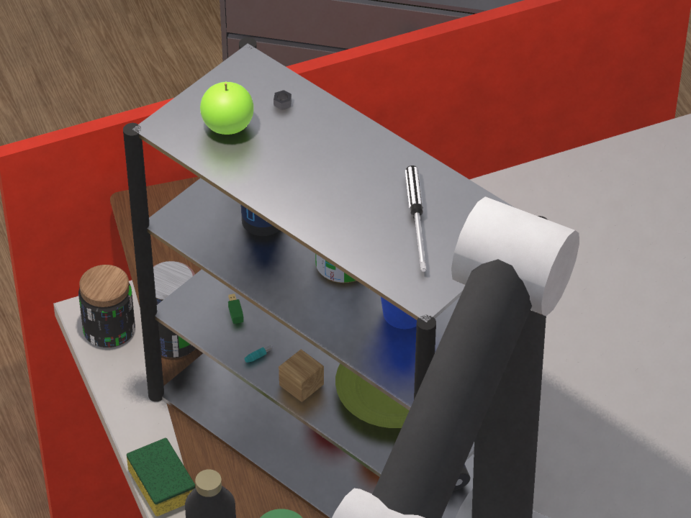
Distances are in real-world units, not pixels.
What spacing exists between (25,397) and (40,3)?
1.033 metres

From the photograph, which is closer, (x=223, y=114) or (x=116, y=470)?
(x=223, y=114)

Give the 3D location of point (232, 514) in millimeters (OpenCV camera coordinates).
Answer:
(-132, 299, 2767)

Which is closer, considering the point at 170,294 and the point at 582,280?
the point at 170,294

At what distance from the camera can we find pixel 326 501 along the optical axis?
290.4 centimetres

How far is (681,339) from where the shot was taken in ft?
10.141

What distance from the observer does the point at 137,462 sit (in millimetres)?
2912

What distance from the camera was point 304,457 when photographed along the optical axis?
9.677ft

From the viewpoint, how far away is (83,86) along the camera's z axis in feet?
15.289

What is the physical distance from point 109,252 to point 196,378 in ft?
1.329

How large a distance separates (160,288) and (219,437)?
20.1 cm

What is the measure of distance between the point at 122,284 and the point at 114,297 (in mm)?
23

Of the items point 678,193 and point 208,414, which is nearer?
point 208,414

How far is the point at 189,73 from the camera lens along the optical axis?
4.687 meters

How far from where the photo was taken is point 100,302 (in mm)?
3011

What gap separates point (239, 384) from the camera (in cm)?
302.8

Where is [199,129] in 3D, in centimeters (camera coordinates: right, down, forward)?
(-16.4, -14.6, 267.2)
